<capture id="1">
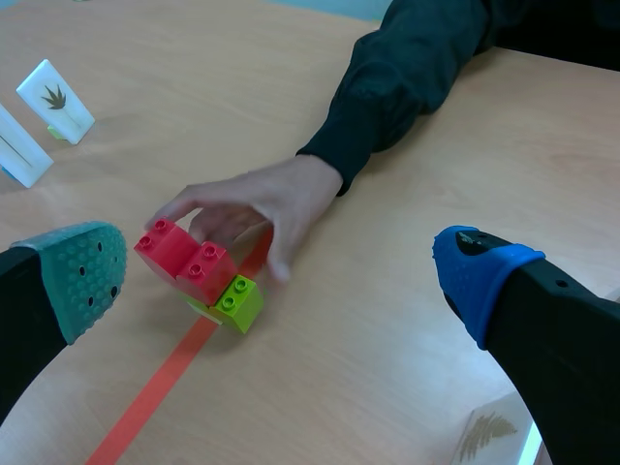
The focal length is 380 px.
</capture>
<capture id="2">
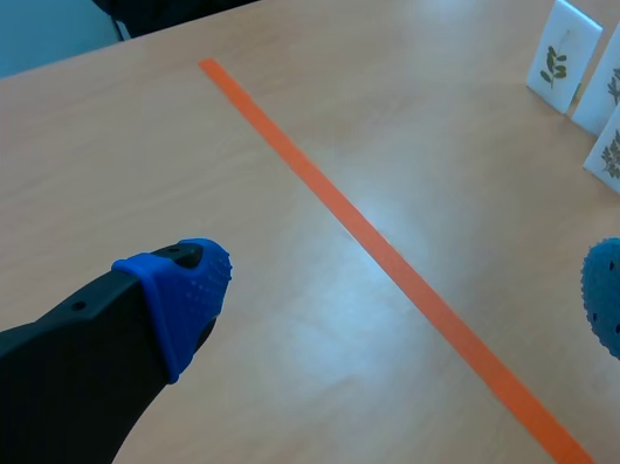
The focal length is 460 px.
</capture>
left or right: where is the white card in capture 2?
right
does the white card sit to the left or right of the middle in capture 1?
left
